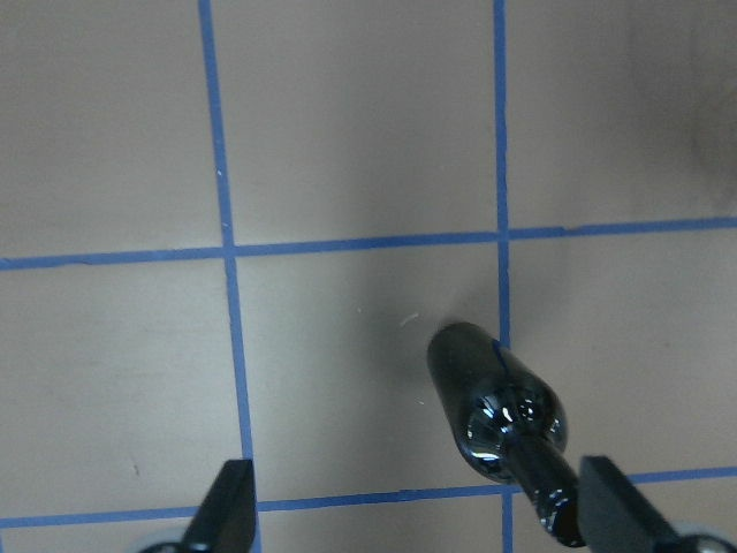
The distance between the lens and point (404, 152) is 0.458 metres.
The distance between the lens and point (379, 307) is 0.476 metres.
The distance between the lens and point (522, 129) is 0.459 metres.
